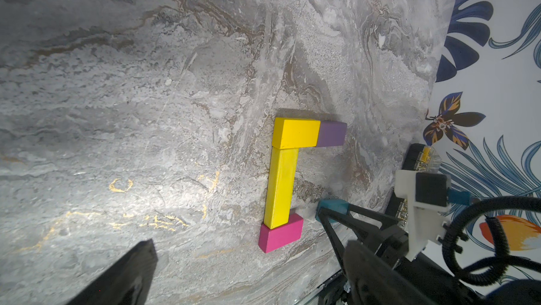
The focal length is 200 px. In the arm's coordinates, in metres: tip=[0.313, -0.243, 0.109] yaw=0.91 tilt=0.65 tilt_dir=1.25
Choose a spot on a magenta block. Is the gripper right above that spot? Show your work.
Magenta block: pixel (275, 238)
Spot straight below the gripper: (183, 177)
Error right in the image ≈ 0.094 m
Error up in the image ≈ -0.094 m
Image right, in the arm's axes = (cos(yaw), sin(yaw)) = (cos(0.91), sin(0.91)) = (0.614, 0.790)
Image up, in the arm's axes = (-sin(yaw), cos(yaw)) = (-0.790, 0.614)
Move = error right × image right + error up × image up = 0.094 × (0.614, 0.790) + (-0.094) × (-0.790, 0.614) = (0.132, 0.017) m
New position = tip + move = (0.313, -0.243) + (0.132, 0.017) = (0.445, -0.226) m
Distance to move = √(0.132² + 0.017²) = 0.133 m
Lined up (within 0.02 m)? 0.133 ≥ 0.02, so no
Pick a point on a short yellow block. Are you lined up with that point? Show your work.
Short yellow block: pixel (294, 131)
Spot straight below the gripper: (183, 177)
Error right in the image ≈ 0.116 m
Error up in the image ≈ 0.023 m
Image right, in the arm's axes = (cos(yaw), sin(yaw)) = (cos(0.91), sin(0.91)) = (0.614, 0.790)
Image up, in the arm's axes = (-sin(yaw), cos(yaw)) = (-0.790, 0.614)
Move = error right × image right + error up × image up = 0.116 × (0.614, 0.790) + 0.023 × (-0.790, 0.614) = (0.053, 0.106) m
New position = tip + move = (0.313, -0.243) + (0.053, 0.106) = (0.366, -0.137) m
Distance to move = √(0.053² + 0.106²) = 0.119 m
Lined up (within 0.02 m)? 0.119 ≥ 0.02, so no
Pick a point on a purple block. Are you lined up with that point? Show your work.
Purple block: pixel (333, 129)
Spot straight below the gripper: (183, 177)
Error right in the image ≈ 0.185 m
Error up in the image ≈ 0.017 m
Image right, in the arm's axes = (cos(yaw), sin(yaw)) = (cos(0.91), sin(0.91)) = (0.614, 0.790)
Image up, in the arm's axes = (-sin(yaw), cos(yaw)) = (-0.790, 0.614)
Move = error right × image right + error up × image up = 0.185 × (0.614, 0.790) + 0.017 × (-0.790, 0.614) = (0.100, 0.157) m
New position = tip + move = (0.313, -0.243) + (0.100, 0.157) = (0.413, -0.086) m
Distance to move = √(0.100² + 0.157²) = 0.186 m
Lined up (within 0.02 m)? 0.186 ≥ 0.02, so no
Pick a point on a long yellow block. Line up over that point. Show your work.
Long yellow block: pixel (285, 158)
Spot straight below the gripper: (183, 177)
Error right in the image ≈ 0.104 m
Error up in the image ≈ -0.002 m
Image right, in the arm's axes = (cos(yaw), sin(yaw)) = (cos(0.91), sin(0.91)) = (0.614, 0.790)
Image up, in the arm's axes = (-sin(yaw), cos(yaw)) = (-0.790, 0.614)
Move = error right × image right + error up × image up = 0.104 × (0.614, 0.790) + (-0.002) × (-0.790, 0.614) = (0.065, 0.081) m
New position = tip + move = (0.313, -0.243) + (0.065, 0.081) = (0.378, -0.162) m
Distance to move = √(0.065² + 0.081²) = 0.104 m
Lined up already (within 0.02 m)? 0.104 ≥ 0.02, so no
